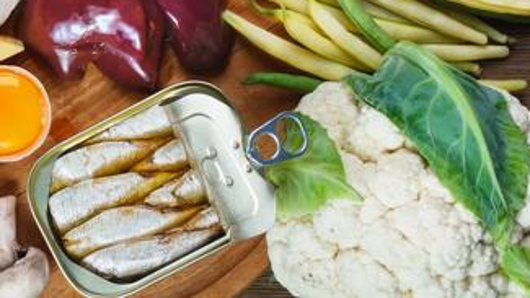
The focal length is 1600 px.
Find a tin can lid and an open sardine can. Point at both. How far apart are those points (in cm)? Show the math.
Tin can lid: at (232, 158), depth ≈ 72.4 cm
Open sardine can: at (207, 160), depth ≈ 72.8 cm
Offset in the image plane ≈ 1.1 cm
Depth offset = 72.8 − 72.4 = 0.4 cm
Distance = √(offset in the image plane² + depth offset²) = √(1.1² + 0.4²) = 1.2 cm
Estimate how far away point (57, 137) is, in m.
0.75
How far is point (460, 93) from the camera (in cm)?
67.1
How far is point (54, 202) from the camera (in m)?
0.72
